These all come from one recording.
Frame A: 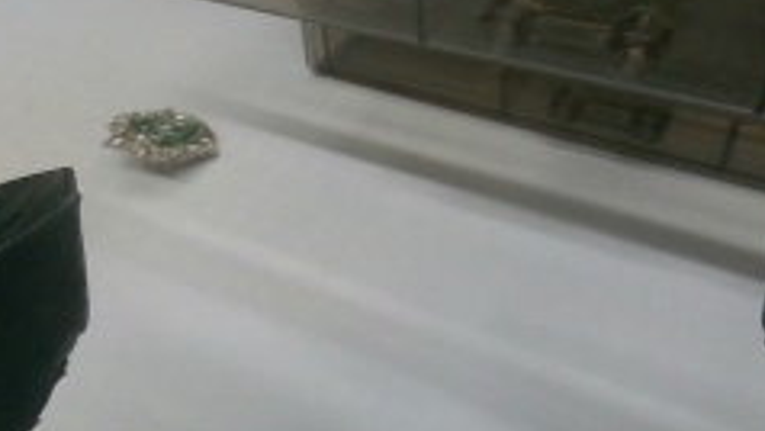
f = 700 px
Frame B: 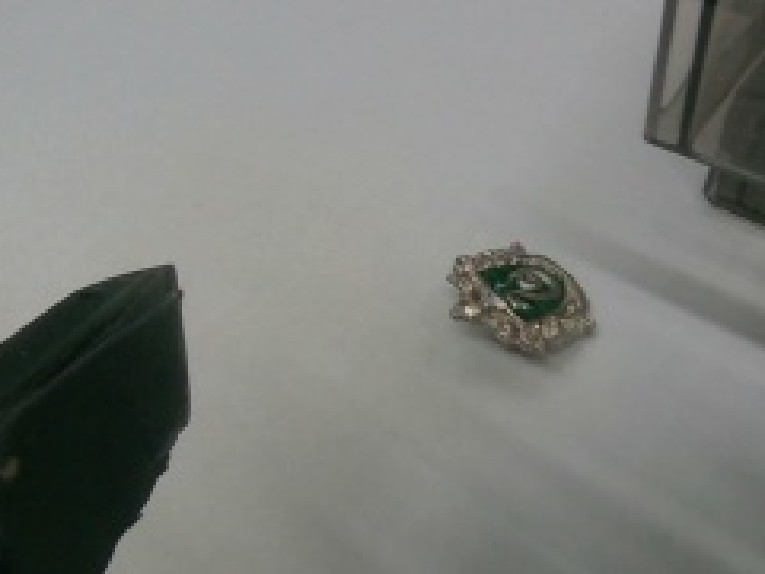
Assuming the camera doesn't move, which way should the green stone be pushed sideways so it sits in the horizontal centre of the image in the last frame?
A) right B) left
B) left
